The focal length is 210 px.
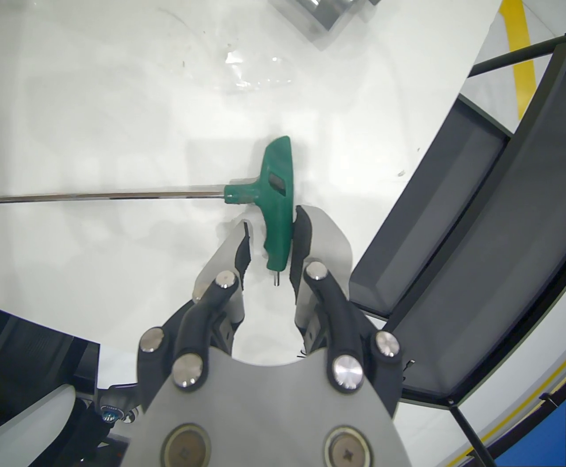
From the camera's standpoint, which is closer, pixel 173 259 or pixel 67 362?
pixel 173 259

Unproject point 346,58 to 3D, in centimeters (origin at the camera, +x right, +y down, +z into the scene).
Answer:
(3.4, -8.0, 9.7)

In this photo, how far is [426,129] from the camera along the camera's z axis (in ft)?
0.367

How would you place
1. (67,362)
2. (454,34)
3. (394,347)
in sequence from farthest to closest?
(67,362)
(454,34)
(394,347)

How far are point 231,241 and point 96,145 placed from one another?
3.53 inches

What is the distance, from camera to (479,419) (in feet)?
4.739

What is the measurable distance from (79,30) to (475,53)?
19.8 centimetres

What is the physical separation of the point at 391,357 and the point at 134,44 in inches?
6.54

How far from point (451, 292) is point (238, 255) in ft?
1.674

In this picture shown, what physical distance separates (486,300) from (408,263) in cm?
37.9

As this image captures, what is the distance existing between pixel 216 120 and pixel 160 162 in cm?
3.9

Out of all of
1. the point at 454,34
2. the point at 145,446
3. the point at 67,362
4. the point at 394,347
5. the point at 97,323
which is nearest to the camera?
the point at 145,446

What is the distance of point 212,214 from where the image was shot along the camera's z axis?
0.125m

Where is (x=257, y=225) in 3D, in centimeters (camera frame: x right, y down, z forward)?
(-1.2, 0.1, 12.9)

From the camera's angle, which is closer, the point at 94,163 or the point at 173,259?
the point at 94,163

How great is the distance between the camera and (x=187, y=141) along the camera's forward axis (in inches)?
4.31

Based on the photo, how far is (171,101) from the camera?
0.102 meters

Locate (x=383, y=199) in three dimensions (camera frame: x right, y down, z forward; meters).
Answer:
(0.065, -0.015, 0.127)

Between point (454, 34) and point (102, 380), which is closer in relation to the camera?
point (454, 34)

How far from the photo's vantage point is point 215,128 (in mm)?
108

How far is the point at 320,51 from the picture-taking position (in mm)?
96

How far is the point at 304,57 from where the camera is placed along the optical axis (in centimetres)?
9.7

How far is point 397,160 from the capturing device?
0.386 ft
